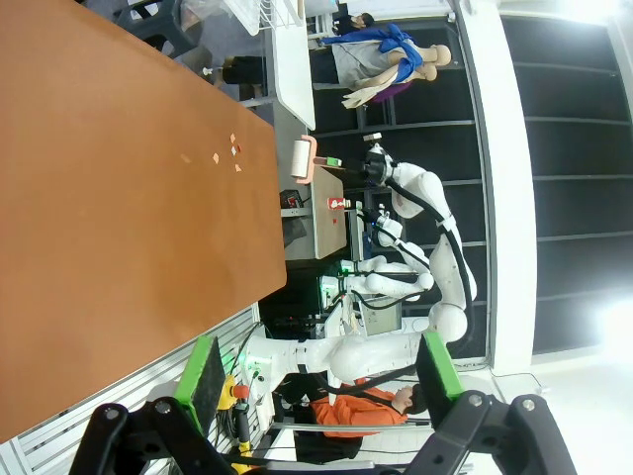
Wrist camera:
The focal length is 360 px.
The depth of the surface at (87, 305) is 422 mm.
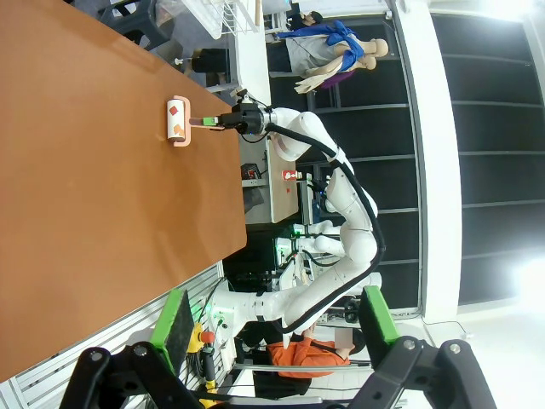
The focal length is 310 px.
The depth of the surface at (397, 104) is 3967 mm.
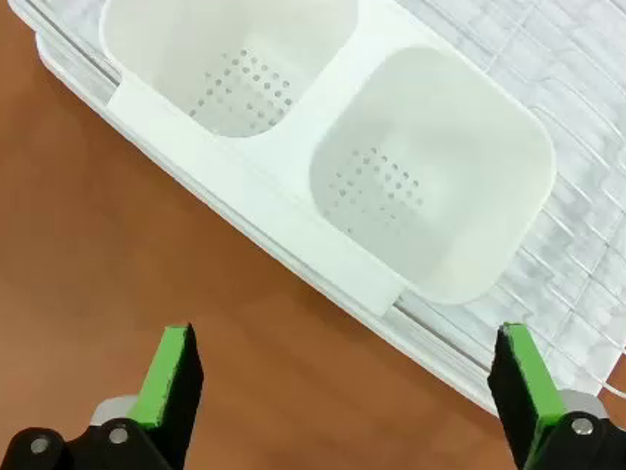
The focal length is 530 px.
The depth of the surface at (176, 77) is 286 mm.
